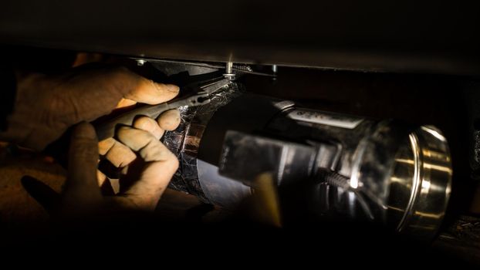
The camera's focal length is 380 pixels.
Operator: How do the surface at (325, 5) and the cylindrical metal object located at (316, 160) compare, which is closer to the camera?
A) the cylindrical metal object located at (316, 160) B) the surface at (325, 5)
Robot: B
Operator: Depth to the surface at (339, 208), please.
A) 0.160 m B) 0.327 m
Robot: B
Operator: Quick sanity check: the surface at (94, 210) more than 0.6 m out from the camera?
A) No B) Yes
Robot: A
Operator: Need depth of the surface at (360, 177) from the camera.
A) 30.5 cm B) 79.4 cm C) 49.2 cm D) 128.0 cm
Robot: A
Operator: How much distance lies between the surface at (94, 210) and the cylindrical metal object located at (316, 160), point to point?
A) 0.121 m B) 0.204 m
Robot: B
